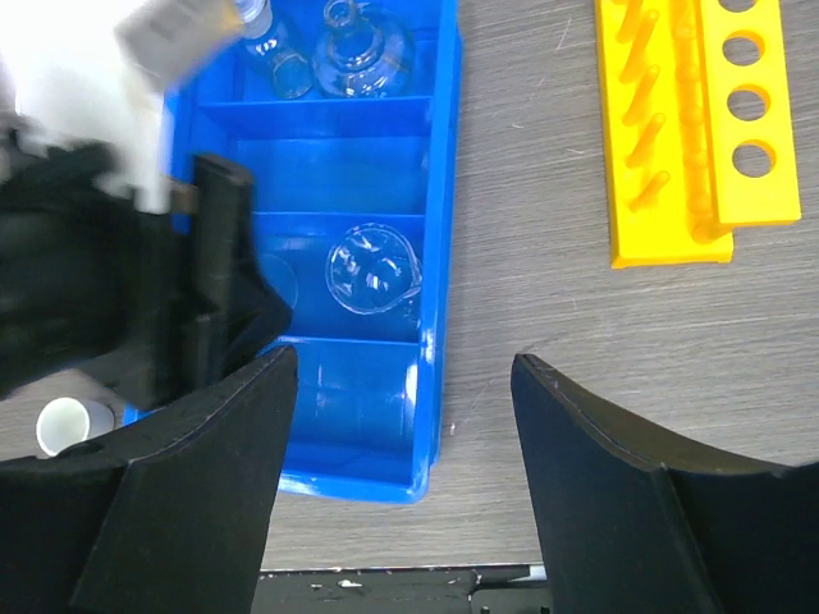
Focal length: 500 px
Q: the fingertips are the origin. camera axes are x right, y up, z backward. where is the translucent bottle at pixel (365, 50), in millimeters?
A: -28, 191, -187
